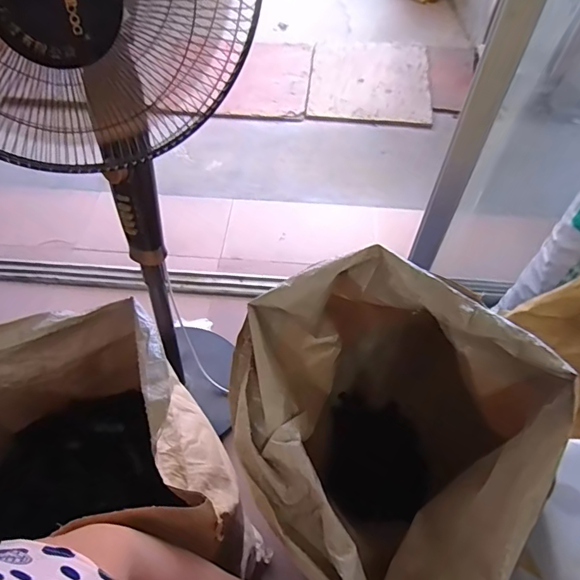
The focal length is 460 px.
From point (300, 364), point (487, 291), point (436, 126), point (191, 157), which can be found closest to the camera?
point (300, 364)

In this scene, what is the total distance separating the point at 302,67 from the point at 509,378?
202.5cm

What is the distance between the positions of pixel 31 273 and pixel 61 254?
17.0cm

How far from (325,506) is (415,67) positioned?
218.4cm

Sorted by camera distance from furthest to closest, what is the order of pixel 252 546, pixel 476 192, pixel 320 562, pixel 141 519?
pixel 476 192 > pixel 252 546 > pixel 320 562 > pixel 141 519

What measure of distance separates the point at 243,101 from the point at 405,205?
2.880 feet

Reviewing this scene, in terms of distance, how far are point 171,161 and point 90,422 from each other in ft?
4.288

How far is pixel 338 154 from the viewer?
190.2cm

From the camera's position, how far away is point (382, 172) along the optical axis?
1813 mm

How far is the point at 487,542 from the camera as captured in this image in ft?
1.328

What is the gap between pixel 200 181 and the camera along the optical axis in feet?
5.673

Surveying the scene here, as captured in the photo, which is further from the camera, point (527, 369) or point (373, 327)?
point (373, 327)

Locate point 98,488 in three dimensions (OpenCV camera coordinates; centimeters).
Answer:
(-25.5, 26.5, 56.7)

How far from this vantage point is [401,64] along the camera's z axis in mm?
2206

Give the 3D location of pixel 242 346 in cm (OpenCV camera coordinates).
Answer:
(-5.9, 7.1, 55.1)

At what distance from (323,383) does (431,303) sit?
9.26 inches

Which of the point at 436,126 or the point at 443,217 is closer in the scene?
the point at 443,217

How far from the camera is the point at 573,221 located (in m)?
0.976

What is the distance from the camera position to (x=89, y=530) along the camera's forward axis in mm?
357

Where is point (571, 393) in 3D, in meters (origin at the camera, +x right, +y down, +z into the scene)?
(0.239, 0.090, 0.409)

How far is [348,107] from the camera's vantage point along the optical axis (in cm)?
206.8

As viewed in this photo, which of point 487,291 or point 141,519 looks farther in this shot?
point 487,291

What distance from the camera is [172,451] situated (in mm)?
485
